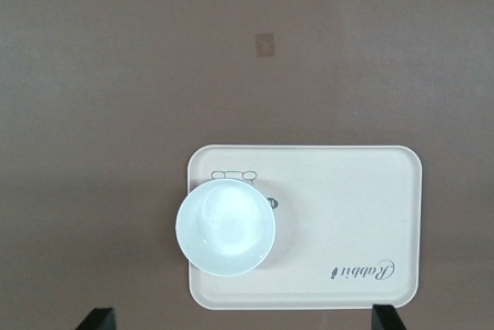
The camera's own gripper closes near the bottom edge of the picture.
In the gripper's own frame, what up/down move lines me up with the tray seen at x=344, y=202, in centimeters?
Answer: 4.1 cm down
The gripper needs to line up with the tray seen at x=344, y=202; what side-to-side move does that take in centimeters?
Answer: 10.4 cm right
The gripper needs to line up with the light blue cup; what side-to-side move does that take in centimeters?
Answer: 5.0 cm left
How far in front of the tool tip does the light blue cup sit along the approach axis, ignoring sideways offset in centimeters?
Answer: 38.6 cm
